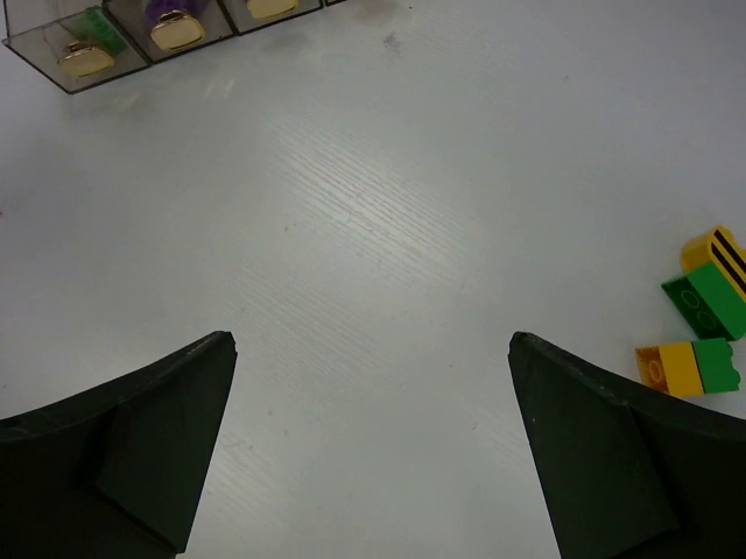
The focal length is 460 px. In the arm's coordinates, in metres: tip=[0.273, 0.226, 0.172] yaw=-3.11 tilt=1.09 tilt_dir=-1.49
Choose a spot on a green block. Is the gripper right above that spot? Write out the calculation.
Green block: pixel (713, 354)
Spot straight below the gripper: (396, 366)
Offset right in the picture ~ 0.189 m
Offset up in the picture ~ 0.004 m
Picture right, in the arm's axes = (cos(yaw), sin(yaw)) = (cos(-3.11), sin(-3.11)) = (-1.000, -0.032)
Picture up, in the arm's axes = (-sin(yaw), cos(yaw)) = (0.032, -1.000)
Move = offset right * picture right + offset up * picture up = 0.189 * (-1.000, -0.032) + 0.004 * (0.032, -1.000) = (-0.189, -0.010) m
Target = tip + move = (0.273, 0.226) + (-0.189, -0.010) = (0.084, 0.216) m
Length of the move = sqrt((-0.189)**2 + (-0.010)**2) = 0.189 m
Lined up (within 0.02 m)? 0.189 >= 0.02, so no
